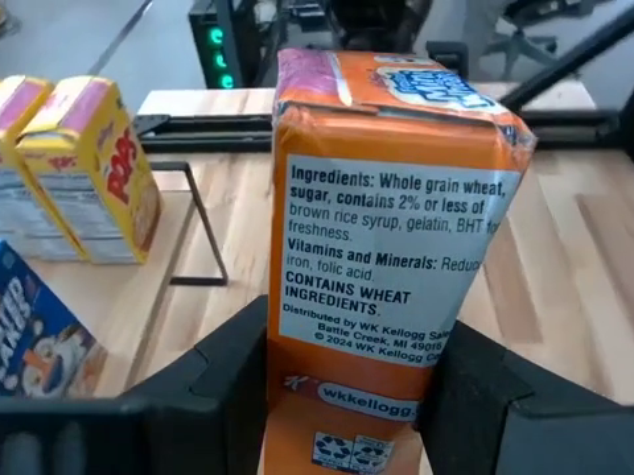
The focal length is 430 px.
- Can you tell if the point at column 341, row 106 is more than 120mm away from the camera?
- No
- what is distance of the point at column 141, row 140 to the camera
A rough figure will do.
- Roughly 672mm
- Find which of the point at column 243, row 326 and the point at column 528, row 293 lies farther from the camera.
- The point at column 528, row 293
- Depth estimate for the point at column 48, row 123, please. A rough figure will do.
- Roughly 249mm
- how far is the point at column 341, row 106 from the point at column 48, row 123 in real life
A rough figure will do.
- Roughly 254mm
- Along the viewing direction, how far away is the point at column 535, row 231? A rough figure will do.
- Roughly 527mm
